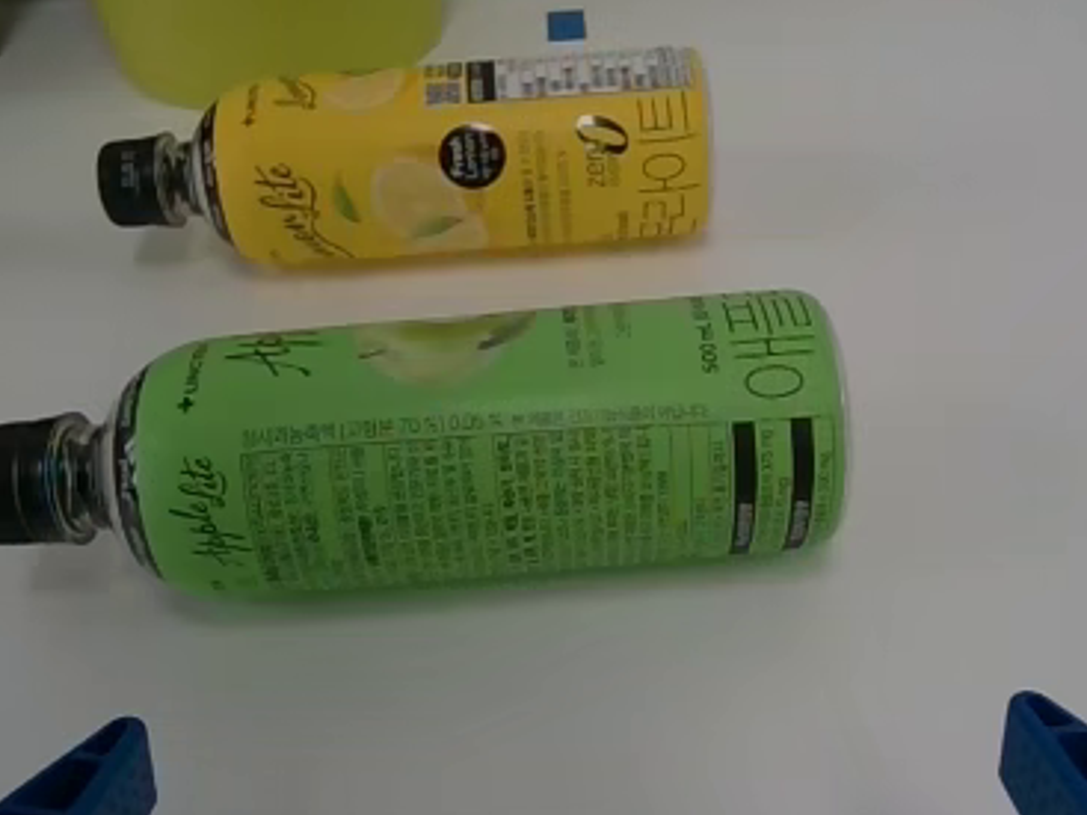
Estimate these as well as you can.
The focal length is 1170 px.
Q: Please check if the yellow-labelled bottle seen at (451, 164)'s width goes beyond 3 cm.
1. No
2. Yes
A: 2. Yes
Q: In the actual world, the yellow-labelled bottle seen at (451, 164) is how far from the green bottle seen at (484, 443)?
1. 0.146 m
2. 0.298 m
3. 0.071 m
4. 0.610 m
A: 1. 0.146 m
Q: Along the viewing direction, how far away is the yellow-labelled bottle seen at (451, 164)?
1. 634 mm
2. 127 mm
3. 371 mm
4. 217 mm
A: 3. 371 mm
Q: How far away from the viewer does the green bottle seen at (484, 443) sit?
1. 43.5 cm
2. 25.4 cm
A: 2. 25.4 cm
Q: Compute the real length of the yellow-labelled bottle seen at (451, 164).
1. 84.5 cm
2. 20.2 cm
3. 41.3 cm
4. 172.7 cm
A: 2. 20.2 cm
